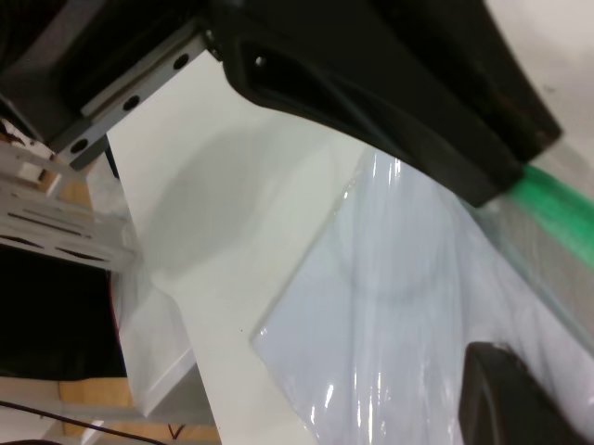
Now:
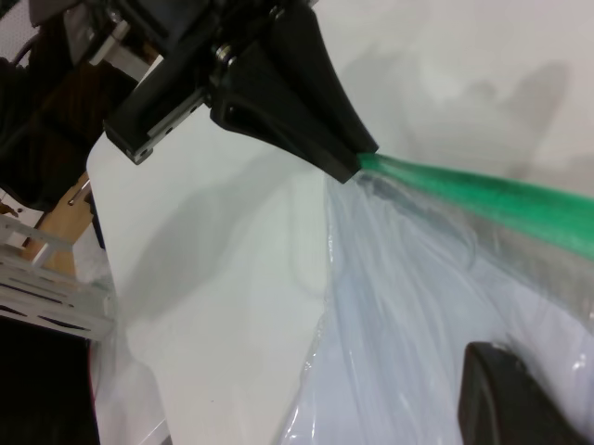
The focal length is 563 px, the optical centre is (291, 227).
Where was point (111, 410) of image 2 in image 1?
[136, 339]
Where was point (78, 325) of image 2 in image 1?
[97, 257]
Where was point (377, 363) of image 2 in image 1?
[431, 287]
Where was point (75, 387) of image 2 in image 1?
[99, 318]
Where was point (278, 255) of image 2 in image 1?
[309, 171]
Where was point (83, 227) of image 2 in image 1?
[96, 157]
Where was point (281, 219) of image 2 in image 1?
[311, 130]
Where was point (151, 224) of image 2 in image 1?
[165, 145]
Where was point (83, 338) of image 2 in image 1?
[103, 270]
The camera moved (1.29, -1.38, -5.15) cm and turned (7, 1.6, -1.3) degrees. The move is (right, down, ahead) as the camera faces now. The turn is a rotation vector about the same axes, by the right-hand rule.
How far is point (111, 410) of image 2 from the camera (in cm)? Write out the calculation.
In image 1: (136, 339)
Lens distortion: small
With the camera's turn undone = (136, 339) rotated by (-7, -1.6, 1.3) degrees = (110, 410)
Shift in x = 110 − 111 = -1 px, too small to triangulate
Estimated depth ≈ 112.2 cm
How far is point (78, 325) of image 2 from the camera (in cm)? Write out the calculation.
In image 1: (97, 257)
Lens distortion: small
With the camera's turn undone = (97, 257) rotated by (-7, -1.6, 1.3) degrees = (75, 323)
Shift in x = 75 − 78 = -3 px, too small to triangulate
Estimated depth ≈ 121.6 cm
